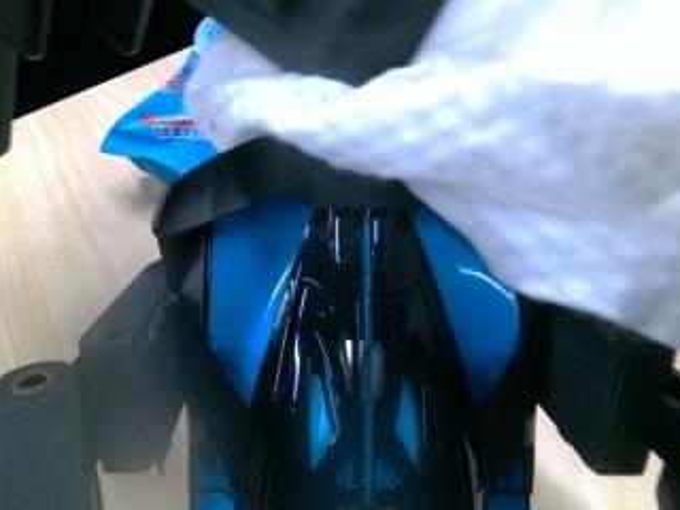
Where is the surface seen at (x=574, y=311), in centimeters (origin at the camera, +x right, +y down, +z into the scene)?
(3.8, 0.9, 7.7)

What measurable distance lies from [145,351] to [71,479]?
2.2 cm

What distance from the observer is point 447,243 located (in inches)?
2.94

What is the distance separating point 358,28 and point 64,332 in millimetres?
237

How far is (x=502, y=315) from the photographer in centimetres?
7.5

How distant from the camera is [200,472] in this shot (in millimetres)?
74

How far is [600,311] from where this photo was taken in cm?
7.8

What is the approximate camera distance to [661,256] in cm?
7.2

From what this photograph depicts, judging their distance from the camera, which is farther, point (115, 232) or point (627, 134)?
point (115, 232)

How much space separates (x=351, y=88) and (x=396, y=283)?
3.2 cm

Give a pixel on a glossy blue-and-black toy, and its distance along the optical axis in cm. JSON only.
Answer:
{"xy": [360, 319], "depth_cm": 7.6}

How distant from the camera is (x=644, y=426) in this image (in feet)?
0.218

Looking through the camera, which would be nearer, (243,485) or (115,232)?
(243,485)

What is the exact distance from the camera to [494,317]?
0.245 feet

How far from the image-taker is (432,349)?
0.252ft

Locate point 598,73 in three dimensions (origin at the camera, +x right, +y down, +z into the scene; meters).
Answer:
(0.035, -0.025, 0.065)

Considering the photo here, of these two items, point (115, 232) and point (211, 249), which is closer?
point (211, 249)
